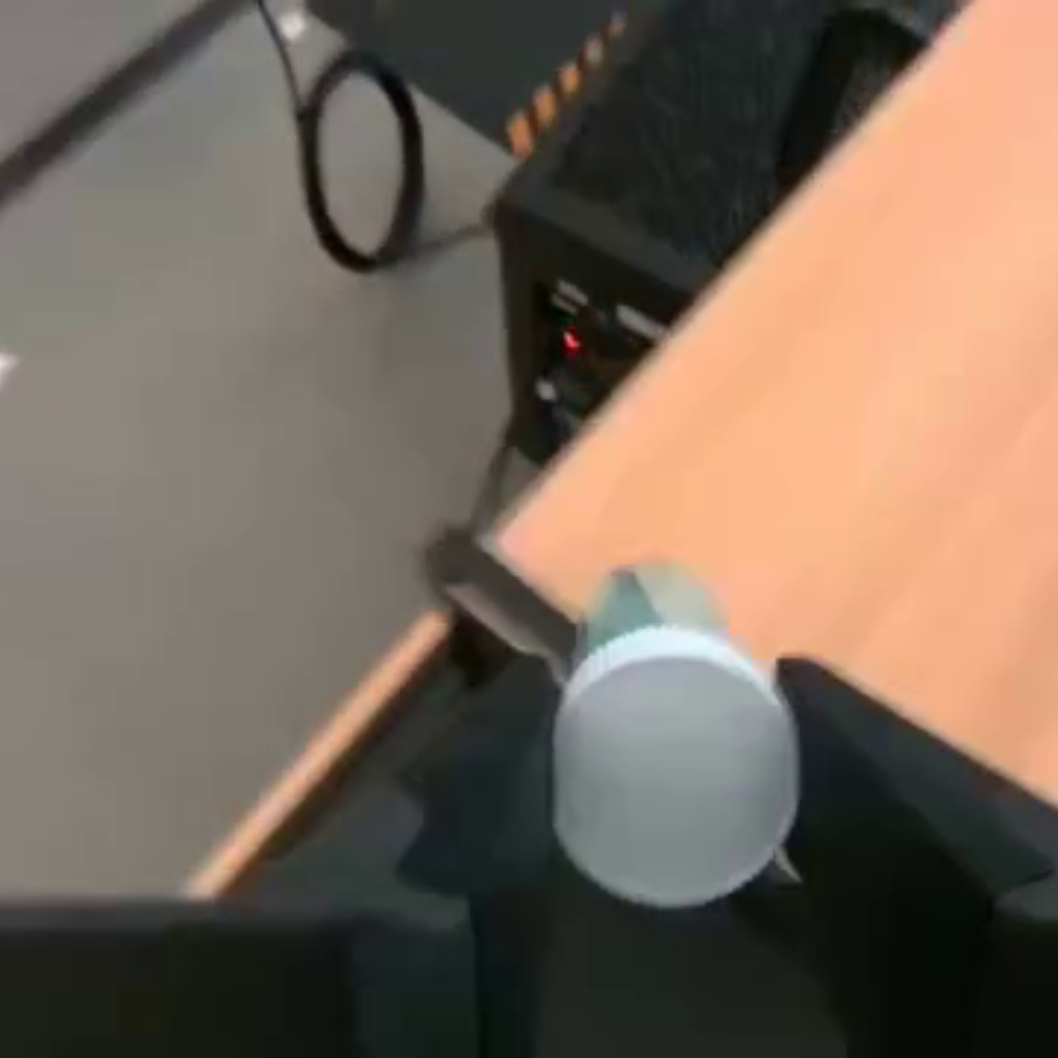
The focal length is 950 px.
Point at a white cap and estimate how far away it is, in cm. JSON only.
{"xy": [677, 733], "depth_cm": 8.9}
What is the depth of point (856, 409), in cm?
26.1
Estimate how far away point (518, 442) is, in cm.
120.6
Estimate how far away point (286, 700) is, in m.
1.209
